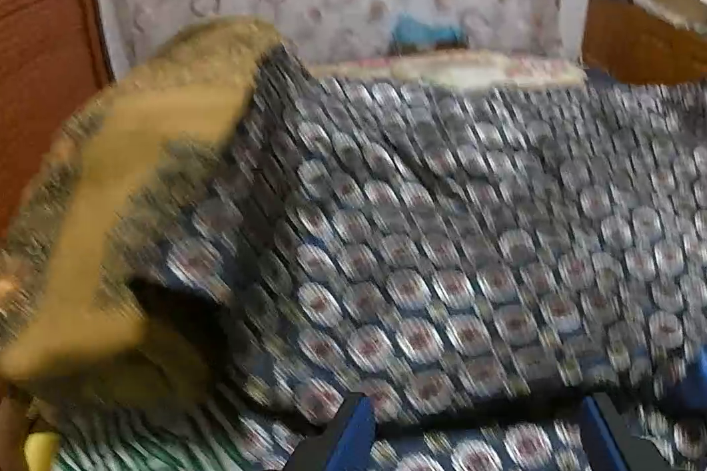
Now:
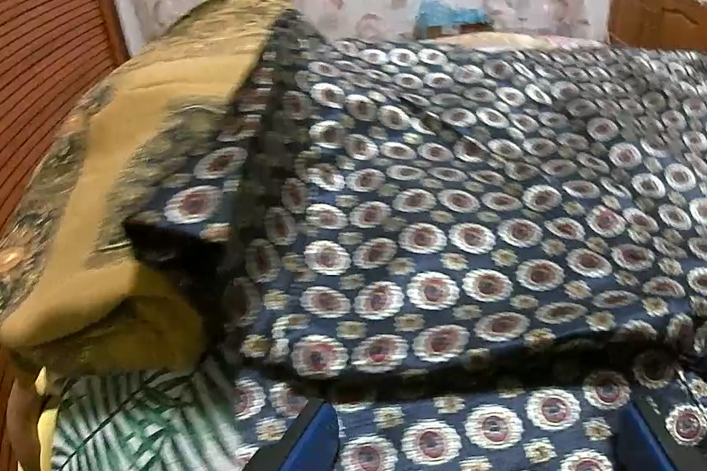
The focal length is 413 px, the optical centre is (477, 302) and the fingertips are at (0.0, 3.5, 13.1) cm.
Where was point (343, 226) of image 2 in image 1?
[334, 272]
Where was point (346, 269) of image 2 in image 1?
[339, 315]
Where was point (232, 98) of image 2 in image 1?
[224, 141]
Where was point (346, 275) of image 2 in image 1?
[338, 322]
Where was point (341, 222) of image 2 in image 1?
[332, 268]
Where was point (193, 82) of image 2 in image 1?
[184, 120]
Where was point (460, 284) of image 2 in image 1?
[443, 330]
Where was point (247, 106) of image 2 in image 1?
[239, 152]
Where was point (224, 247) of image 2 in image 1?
[227, 305]
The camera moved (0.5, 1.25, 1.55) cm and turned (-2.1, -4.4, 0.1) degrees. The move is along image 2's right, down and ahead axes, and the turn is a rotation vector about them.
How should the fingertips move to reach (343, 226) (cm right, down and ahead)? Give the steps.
Same point in image 1: (334, 272)
Lens distortion: too large to triangulate
Depth ≈ 16.4 cm
Right of the camera ≈ -5.6 cm
Down from the camera ≈ -3.2 cm
From the fingertips = (right, down, depth) - fingertips = (-5.6, -3.2, 16.4) - (0.0, 3.5, 13.1) = (-5.6, -6.7, 3.3) cm
If I closed now, would that point be between the fingertips? no
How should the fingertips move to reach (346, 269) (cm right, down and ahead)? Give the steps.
Same point in image 1: (339, 315)
Lens distortion: too large to triangulate
Depth ≈ 15.0 cm
Right of the camera = (x - centre x) × depth / focal length = (346 - 477) × 15.0 / 413 = -4.8 cm
Down from the camera = (y - centre y) × depth / focal length = (269 - 302) × 15.0 / 413 = -1.2 cm
From the fingertips = (right, down, depth) - fingertips = (-4.8, -1.2, 15.0) - (0.0, 3.5, 13.1) = (-4.8, -4.7, 1.9) cm
If I closed now, would that point be between the fingertips? no
